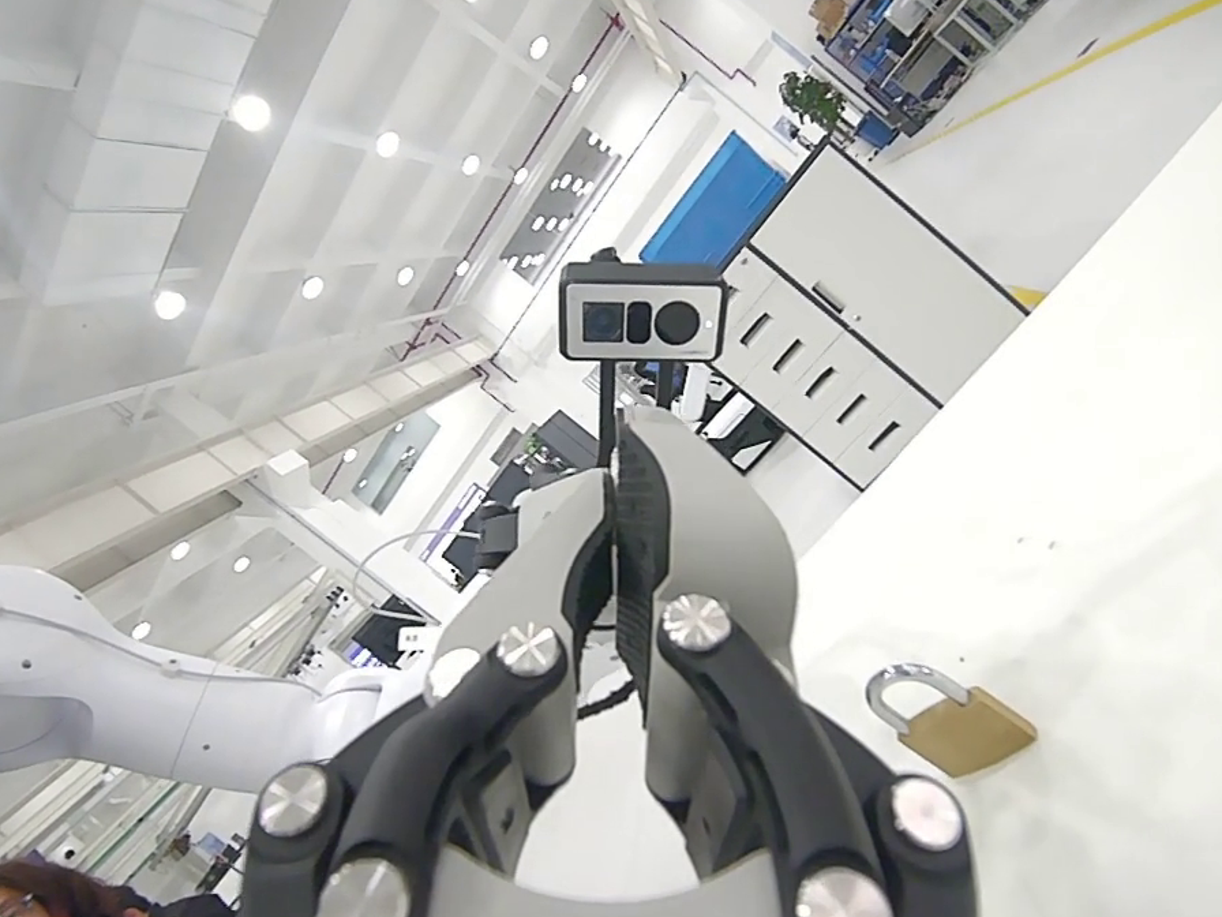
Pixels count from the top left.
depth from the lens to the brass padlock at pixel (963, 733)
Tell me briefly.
Somewhere near 265 millimeters.
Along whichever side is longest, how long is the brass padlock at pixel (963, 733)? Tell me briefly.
60 millimeters.
